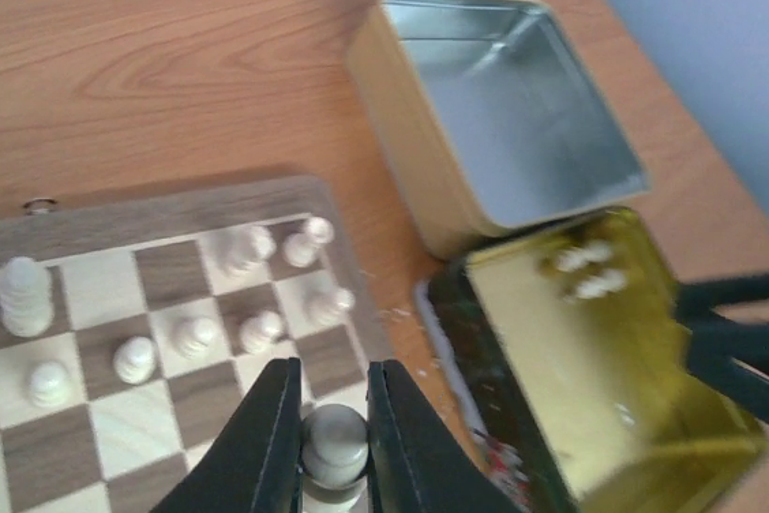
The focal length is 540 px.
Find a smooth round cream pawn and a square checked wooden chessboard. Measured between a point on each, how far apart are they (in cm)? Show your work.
Smooth round cream pawn: at (137, 355), depth ~ 21.5 cm
Square checked wooden chessboard: at (92, 461), depth ~ 20.2 cm
Difference in the image plane ~ 3.9 cm
Depth difference = 21.5 - 20.2 = 1.3 cm
Total distance = sqrt(difference in the image plane**2 + depth difference**2) = sqrt(3.9**2 + 1.3**2) = 4.1 cm
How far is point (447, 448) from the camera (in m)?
0.06
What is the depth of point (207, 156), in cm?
31.2
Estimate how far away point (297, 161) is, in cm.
33.7
